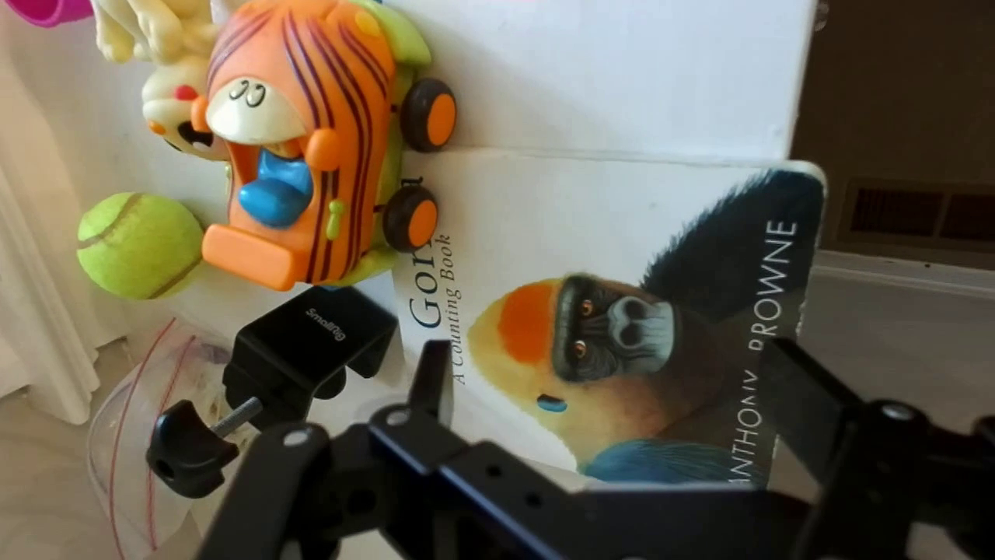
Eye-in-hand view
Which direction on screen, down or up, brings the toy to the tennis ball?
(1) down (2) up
(1) down
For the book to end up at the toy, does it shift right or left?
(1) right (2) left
(2) left
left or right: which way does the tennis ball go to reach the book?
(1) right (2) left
(1) right
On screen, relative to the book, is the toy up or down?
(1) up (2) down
(1) up
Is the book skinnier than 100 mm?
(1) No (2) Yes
(1) No
